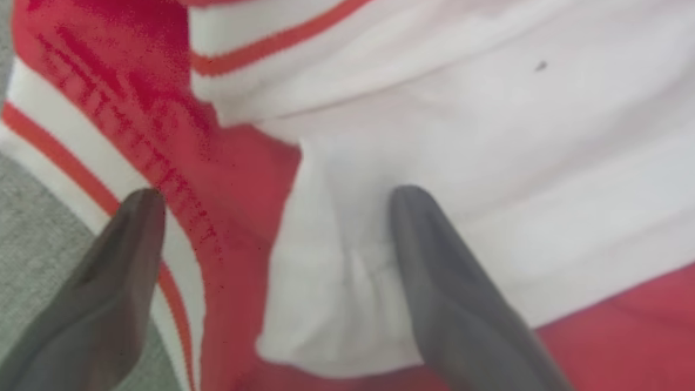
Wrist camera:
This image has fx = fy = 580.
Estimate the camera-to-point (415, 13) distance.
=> about 4in
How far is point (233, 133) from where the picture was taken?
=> about 4in
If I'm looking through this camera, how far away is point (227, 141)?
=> about 4in
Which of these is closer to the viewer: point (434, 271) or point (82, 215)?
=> point (434, 271)
